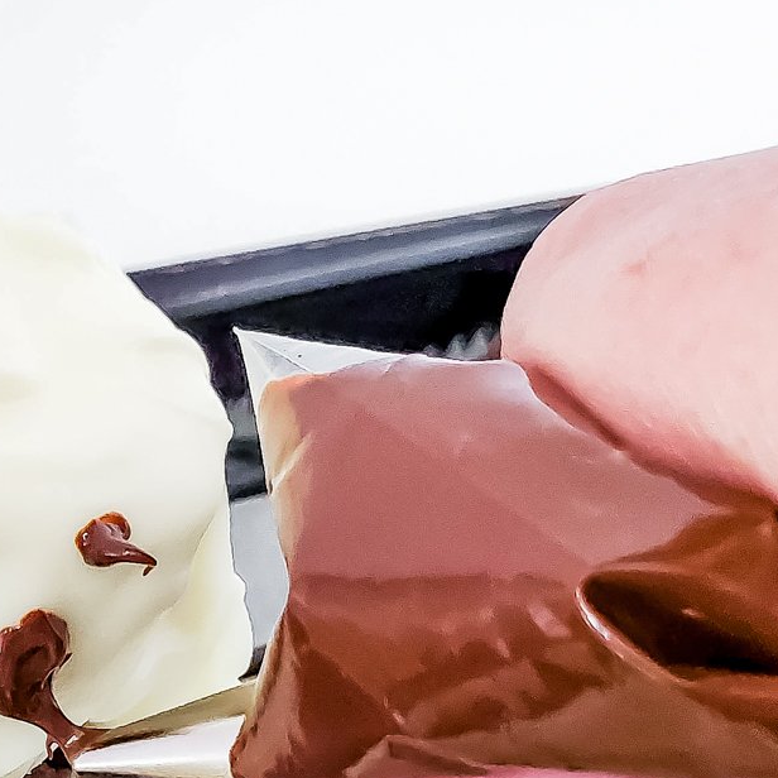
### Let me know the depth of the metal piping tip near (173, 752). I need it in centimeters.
17.1 centimeters

